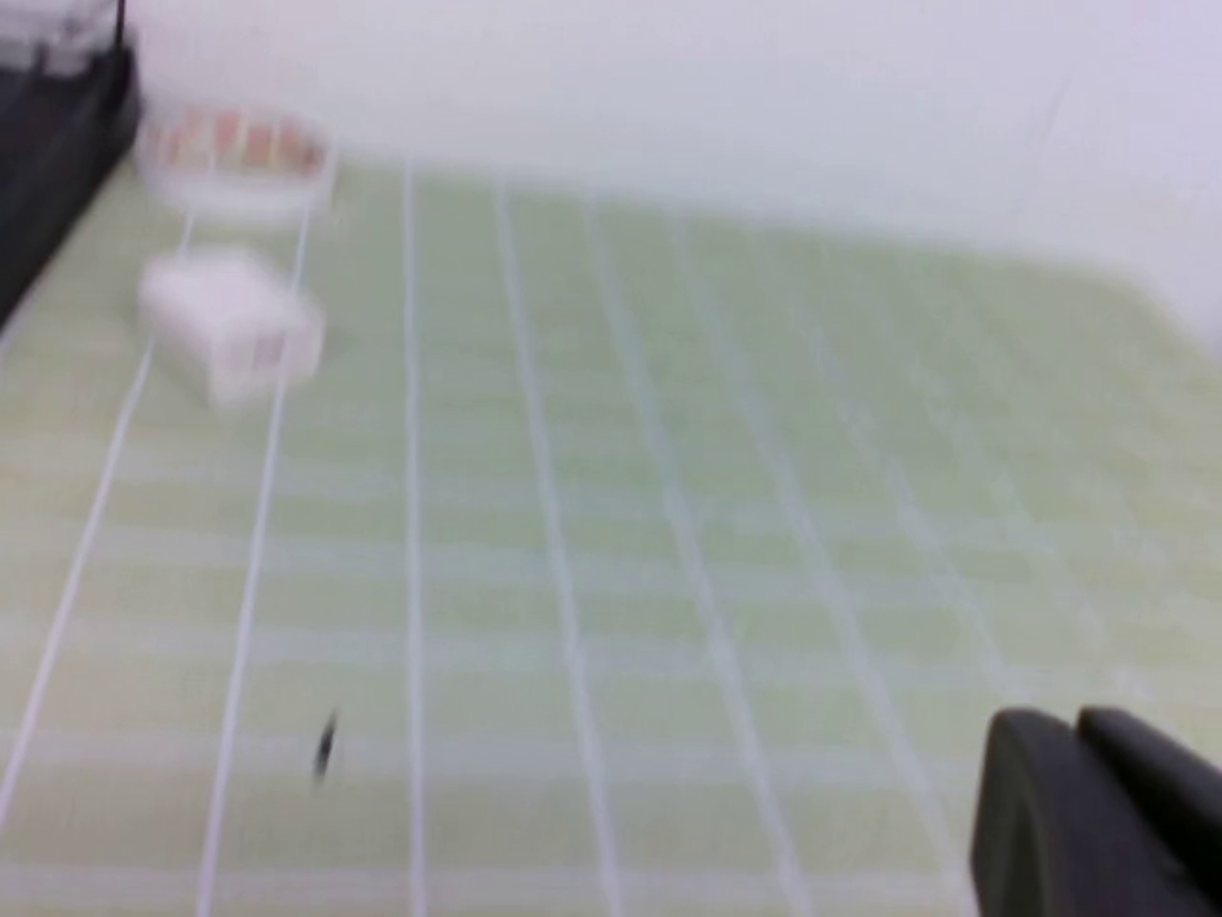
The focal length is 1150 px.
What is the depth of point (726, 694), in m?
0.355
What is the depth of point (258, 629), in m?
0.333
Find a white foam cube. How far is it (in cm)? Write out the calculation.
Pixel: (243, 333)
Opposite edges: (182, 366), (277, 275)
Size in pixels = sqrt((277 - 182)^2 + (366 - 275)^2) = 132 px
Real size ≈ 5.0 cm
Depth = focal length * real size / size in pixels = 1150 * 5.0 / 132 = 43.6 cm
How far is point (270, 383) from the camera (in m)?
0.431
